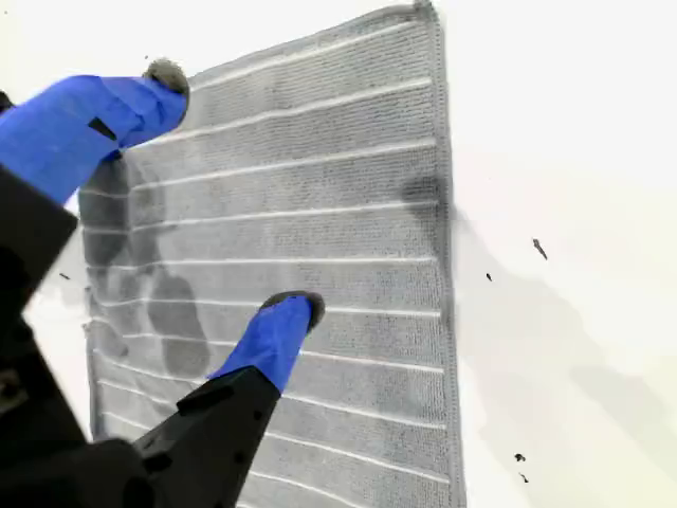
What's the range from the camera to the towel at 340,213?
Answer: roughly 0.227 meters
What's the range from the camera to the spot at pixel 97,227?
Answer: roughly 0.344 meters
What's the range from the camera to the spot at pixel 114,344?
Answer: roughly 0.362 meters
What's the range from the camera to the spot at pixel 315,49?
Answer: roughly 0.226 meters
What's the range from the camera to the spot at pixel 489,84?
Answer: roughly 0.184 meters
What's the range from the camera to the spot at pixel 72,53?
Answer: roughly 0.349 meters
